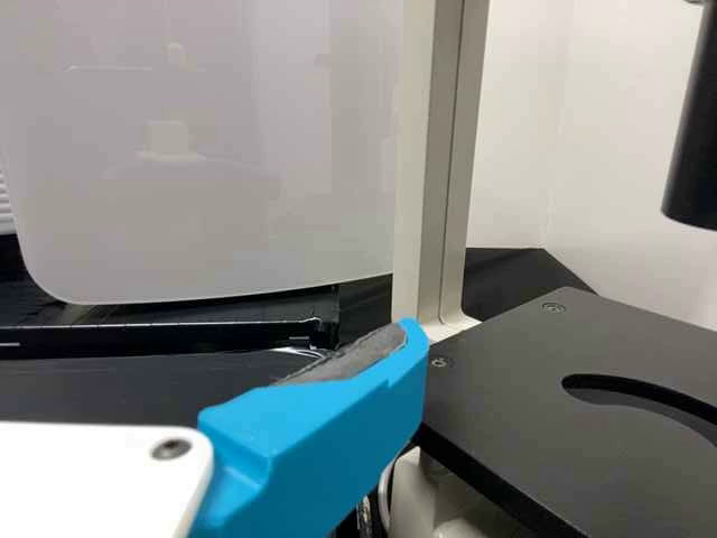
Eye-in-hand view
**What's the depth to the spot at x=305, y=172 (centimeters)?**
35.4

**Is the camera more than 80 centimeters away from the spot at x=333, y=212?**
No

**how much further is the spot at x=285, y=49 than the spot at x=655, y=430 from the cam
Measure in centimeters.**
13.7

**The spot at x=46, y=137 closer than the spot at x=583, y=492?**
No

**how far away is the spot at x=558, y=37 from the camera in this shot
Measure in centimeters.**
76.9

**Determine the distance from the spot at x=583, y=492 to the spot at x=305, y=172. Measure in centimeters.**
26.2

